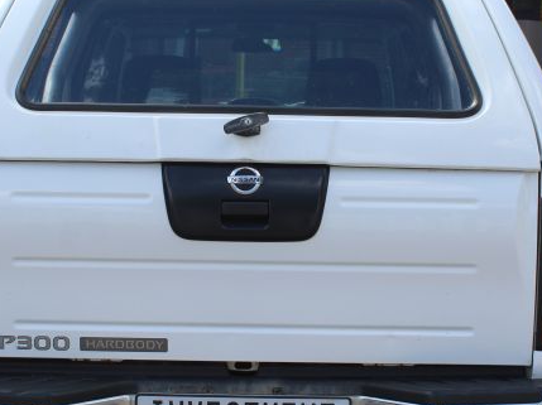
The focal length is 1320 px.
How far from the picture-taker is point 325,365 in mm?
3595

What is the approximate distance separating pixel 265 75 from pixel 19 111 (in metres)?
0.80

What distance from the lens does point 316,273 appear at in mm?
3527

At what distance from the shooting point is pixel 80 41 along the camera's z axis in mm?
3957

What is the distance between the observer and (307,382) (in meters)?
3.57

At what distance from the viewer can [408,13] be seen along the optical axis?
4057 mm

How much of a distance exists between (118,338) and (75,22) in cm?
103

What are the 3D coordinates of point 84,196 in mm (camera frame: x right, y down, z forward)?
(-493, -17, 3486)

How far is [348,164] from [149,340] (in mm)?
708

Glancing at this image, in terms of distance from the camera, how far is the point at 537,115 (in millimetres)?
3651

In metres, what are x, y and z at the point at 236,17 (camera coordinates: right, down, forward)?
(-0.10, -0.57, 4.05)

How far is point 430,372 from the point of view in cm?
361

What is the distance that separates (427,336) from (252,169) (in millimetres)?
649

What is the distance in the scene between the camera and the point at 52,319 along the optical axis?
354 centimetres

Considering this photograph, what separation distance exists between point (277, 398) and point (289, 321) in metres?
0.21

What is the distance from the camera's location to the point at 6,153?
11.5 feet

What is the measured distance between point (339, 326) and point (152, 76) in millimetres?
1006

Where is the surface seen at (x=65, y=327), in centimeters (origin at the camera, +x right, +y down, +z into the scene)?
(-55, 34, 354)
